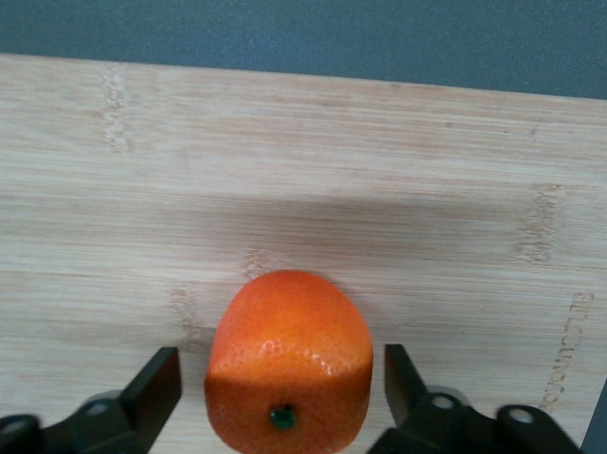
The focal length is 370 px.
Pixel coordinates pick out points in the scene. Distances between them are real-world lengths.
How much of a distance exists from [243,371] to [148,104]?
0.108 m

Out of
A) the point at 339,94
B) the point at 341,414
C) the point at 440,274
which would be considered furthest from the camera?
the point at 440,274

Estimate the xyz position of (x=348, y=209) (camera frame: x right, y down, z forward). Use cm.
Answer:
(1.9, -0.8, 15.9)

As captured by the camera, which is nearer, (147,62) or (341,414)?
(341,414)

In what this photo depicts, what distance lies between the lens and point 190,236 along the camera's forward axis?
16.3 cm

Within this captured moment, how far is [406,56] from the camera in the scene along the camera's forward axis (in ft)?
0.500

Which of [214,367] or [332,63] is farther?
[332,63]

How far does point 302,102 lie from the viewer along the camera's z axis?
0.487 ft

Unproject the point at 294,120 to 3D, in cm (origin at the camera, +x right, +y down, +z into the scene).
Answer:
(-0.4, -4.3, 15.0)

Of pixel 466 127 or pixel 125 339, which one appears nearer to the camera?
pixel 466 127

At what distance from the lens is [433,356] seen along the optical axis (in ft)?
0.591

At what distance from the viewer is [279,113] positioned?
149 millimetres

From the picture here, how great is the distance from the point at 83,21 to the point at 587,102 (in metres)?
0.204

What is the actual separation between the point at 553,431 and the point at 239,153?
136 millimetres

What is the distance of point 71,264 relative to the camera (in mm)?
167

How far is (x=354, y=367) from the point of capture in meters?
0.126

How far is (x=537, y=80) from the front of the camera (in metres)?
0.155

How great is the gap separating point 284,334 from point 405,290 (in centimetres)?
7.0

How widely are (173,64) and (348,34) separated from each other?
0.236 ft

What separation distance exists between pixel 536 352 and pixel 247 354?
0.479ft

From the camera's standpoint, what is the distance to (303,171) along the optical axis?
15.5 centimetres

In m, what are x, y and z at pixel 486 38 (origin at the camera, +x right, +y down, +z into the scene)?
(0.074, -0.077, 0.151)

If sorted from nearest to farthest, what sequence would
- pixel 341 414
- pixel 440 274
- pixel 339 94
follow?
pixel 341 414 → pixel 339 94 → pixel 440 274
